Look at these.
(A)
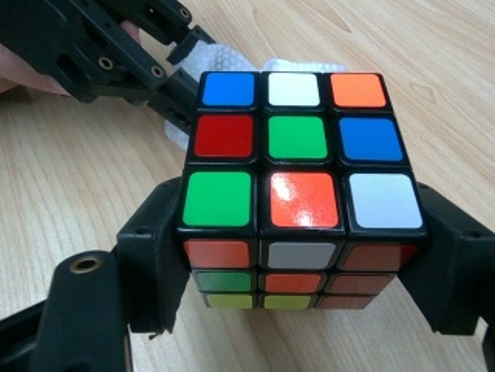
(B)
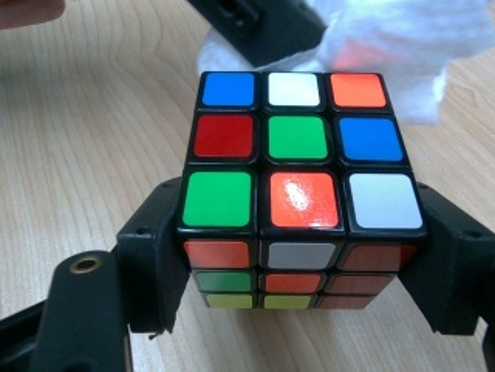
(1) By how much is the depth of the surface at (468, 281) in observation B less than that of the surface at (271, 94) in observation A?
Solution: 2.2 cm
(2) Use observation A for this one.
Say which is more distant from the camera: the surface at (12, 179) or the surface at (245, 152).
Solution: The surface at (12, 179)
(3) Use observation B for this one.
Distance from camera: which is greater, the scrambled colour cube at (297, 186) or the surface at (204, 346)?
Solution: The surface at (204, 346)
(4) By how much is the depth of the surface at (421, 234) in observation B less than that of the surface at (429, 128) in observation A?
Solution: 13.2 cm
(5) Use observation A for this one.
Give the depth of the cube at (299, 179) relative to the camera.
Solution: 7.0 cm
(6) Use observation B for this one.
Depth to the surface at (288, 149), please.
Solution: 7.4 cm
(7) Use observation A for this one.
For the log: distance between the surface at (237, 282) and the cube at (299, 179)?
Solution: 3.3 cm
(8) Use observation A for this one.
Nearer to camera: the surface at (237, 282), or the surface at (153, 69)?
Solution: The surface at (237, 282)
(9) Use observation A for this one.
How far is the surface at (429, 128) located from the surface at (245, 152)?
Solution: 16.6 cm
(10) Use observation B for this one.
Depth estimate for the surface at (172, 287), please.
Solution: 7.1 cm
